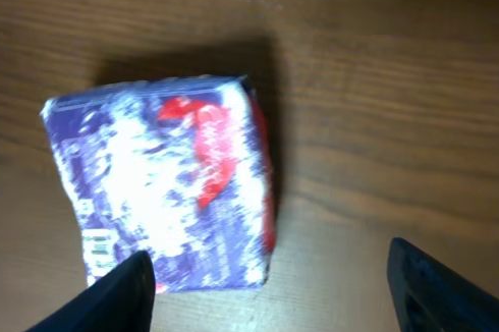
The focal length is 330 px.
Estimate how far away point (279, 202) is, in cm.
23.9
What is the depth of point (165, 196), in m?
0.183
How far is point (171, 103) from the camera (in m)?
0.173
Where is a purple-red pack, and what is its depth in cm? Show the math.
Position in the image: (160, 148)
Opposite edges: (151, 81), (167, 291)
Size in pixels = √((167 − 151)² + (291 − 81)²) = 211 px
Real size ≈ 12.4 cm
Depth = focal length × real size ÷ size in pixels = 330 × 12.4 ÷ 211 = 19.4 cm
